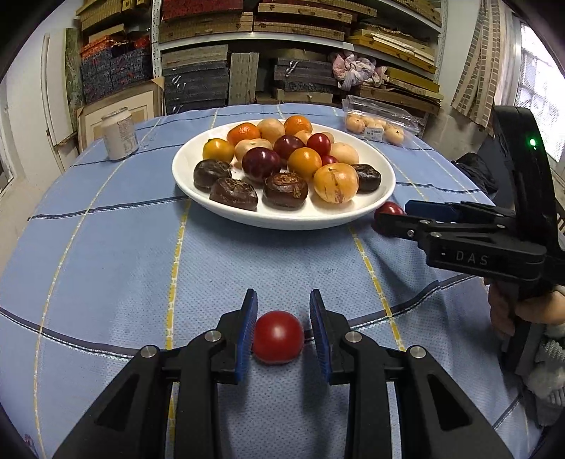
Input: From point (391, 70), how far is point (305, 337) in cm? Number only.
Output: 156.1
Input: Which one is closer up, the small red tomato located at (279, 337) or the blue cloth located at (106, 265)?
Output: small red tomato
Input: Not the pixel distance, the real one: how far is the small red tomato located at (279, 337) from the white plate located at (197, 197) in cm? Number only.
Output: 11.9
Input: Distance, the blue cloth located at (106, 265) to point (228, 244) in cm? Number only.
Output: 12.2
